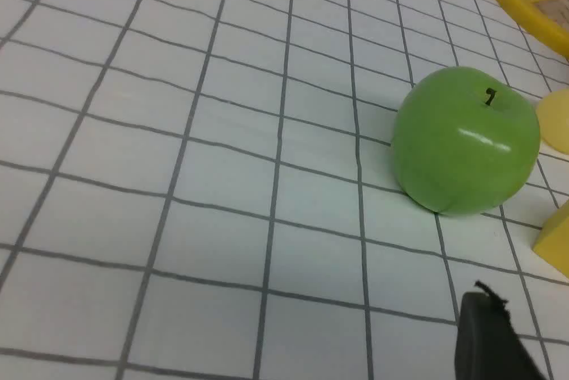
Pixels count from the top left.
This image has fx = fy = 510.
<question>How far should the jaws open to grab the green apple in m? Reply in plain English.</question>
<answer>Somewhere near 0.075 meters.</answer>
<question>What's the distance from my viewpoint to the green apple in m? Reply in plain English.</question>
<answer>Looks like 0.248 meters.</answer>
